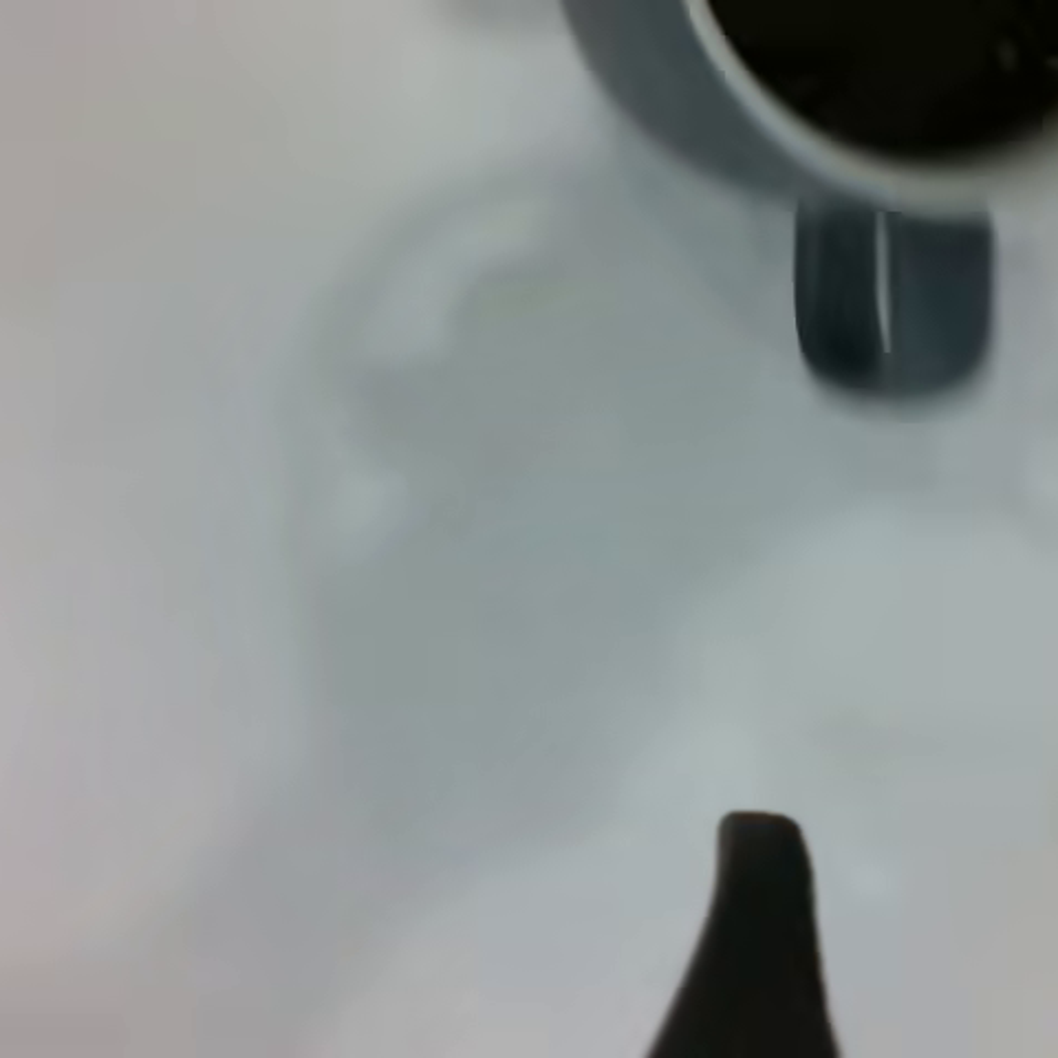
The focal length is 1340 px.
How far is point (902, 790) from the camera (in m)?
0.32
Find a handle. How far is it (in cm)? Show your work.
Pixel: (895, 292)
Edge pixels: (795, 299), (992, 305)
Span in pixels = sqrt((992 - 795)^2 + (305 - 299)^2) = 197 px
Actual span ≈ 4.1 cm
Distance = focal length * actual span / span in pixels = 1340 * 4.1 / 197 = 27.9 cm
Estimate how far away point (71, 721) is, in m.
0.29
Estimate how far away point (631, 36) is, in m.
0.25
